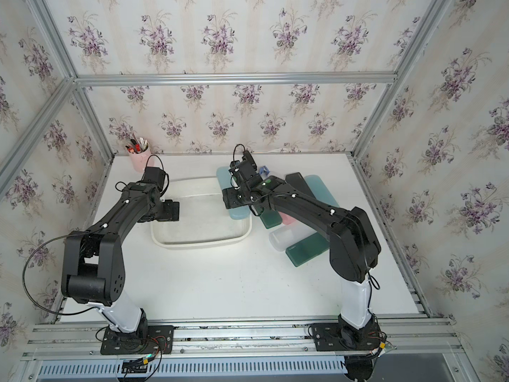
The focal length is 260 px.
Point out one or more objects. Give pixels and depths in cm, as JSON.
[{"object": "dark green pencil case front", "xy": [300, 253], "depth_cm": 90.9}, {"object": "pens in cup", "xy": [133, 146], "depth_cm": 109.6}, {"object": "aluminium front rail frame", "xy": [277, 347], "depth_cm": 73.9}]
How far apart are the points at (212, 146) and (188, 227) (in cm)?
42.6
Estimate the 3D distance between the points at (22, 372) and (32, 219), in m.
0.411
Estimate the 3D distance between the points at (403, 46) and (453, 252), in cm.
69.8
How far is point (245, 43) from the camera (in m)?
0.906
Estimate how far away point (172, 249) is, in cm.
93.0
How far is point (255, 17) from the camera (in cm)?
84.4
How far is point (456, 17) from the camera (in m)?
0.757
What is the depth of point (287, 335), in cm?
76.3
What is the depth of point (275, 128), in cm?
118.1
